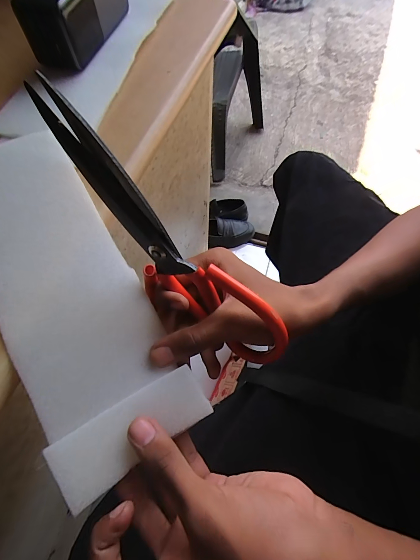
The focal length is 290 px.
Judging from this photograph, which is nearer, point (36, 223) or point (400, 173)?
point (36, 223)

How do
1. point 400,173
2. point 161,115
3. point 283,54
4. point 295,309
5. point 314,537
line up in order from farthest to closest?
1. point 283,54
2. point 400,173
3. point 161,115
4. point 295,309
5. point 314,537

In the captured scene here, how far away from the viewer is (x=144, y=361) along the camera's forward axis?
7.65 inches

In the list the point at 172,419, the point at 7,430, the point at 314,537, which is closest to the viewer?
the point at 314,537

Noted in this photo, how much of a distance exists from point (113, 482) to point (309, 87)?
6.587 feet

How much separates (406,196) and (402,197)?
0.016 metres

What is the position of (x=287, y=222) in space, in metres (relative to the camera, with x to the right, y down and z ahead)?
(0.141, -0.106, 0.527)

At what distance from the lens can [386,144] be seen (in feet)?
4.694

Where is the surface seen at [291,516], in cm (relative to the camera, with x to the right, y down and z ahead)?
(4.2, 12.1, 14.8)

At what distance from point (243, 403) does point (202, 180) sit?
0.408 metres

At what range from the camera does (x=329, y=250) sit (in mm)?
465

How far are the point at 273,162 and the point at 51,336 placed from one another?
4.397ft

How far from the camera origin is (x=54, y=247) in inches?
8.18

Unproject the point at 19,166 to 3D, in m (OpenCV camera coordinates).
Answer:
(-0.151, -0.090, 0.229)

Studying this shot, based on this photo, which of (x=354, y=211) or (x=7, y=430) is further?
(x=354, y=211)

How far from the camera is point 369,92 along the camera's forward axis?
1.671 meters

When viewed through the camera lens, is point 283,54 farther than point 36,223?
Yes

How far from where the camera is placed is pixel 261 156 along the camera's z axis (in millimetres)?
1347

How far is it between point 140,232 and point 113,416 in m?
0.115

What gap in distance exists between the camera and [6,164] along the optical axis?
0.231 metres

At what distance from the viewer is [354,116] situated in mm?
1535

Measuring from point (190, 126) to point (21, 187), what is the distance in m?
0.266

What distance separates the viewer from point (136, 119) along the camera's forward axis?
0.275 meters
